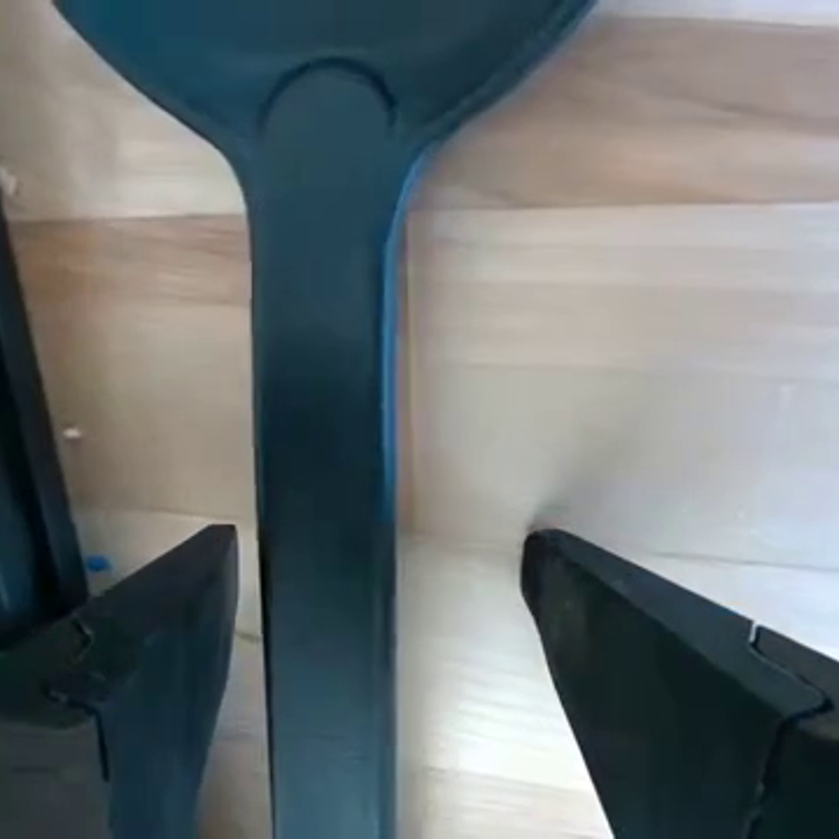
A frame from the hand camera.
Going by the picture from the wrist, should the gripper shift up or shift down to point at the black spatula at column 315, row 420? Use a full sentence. In the camera picture, the jaws need to travel toward the black spatula at column 315, row 420 by going up.
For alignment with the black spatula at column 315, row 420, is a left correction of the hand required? Yes.
